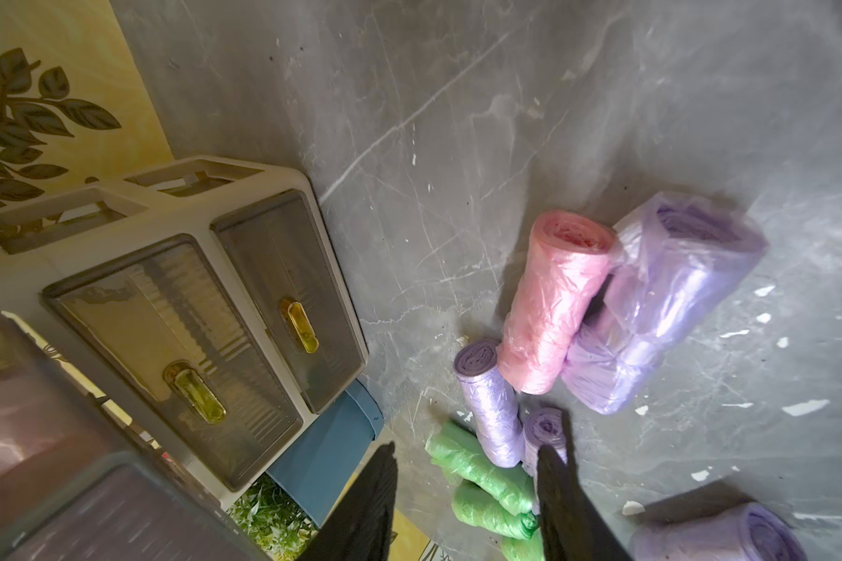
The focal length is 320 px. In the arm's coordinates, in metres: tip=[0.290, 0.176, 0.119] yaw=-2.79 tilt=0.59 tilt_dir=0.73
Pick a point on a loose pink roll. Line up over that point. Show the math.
Loose pink roll: pixel (554, 301)
Where the gripper would land: (550, 302)
Error right in the image ≈ 0.001 m
Error up in the image ≈ 0.001 m
Image right, in the arm's axes = (cos(yaw), sin(yaw)) = (cos(-2.79), sin(-2.79)) = (-0.939, -0.344)
Image up, in the arm's axes = (-sin(yaw), cos(yaw)) = (0.344, -0.939)
Move = error right * image right + error up * image up = 0.001 * (-0.939, -0.344) + 0.001 * (0.344, -0.939) = (-0.001, -0.001) m
Target = tip + move = (0.290, 0.176) + (-0.001, -0.001) = (0.289, 0.175) m
Distance to move = sqrt((-0.001)^2 + (-0.001)^2) = 0.001 m
Lined up to begin with (within 0.02 m)? 0.001 < 0.02, so yes
